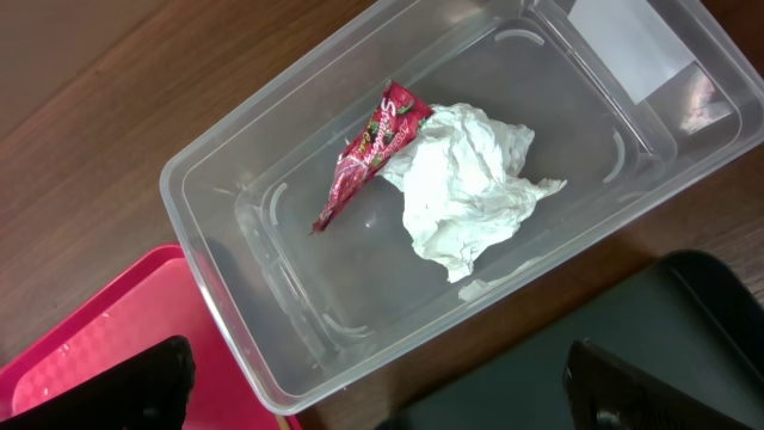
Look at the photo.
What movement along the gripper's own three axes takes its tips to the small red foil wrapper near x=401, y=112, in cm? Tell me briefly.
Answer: Roughly 1.6 centimeters right, 1.8 centimeters up and 22.9 centimeters forward.
